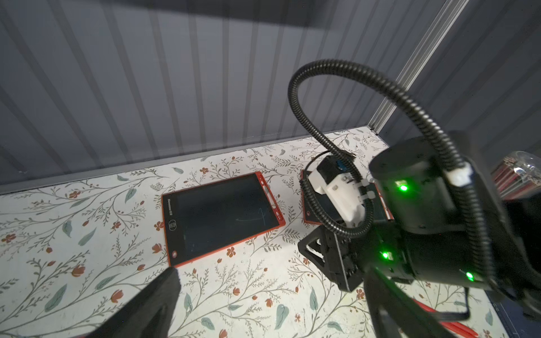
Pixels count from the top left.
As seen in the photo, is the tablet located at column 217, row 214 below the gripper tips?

no

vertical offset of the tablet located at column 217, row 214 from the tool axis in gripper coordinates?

down: 16.3 centimeters

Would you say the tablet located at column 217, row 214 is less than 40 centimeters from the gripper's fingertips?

yes

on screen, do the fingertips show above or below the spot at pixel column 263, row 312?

above

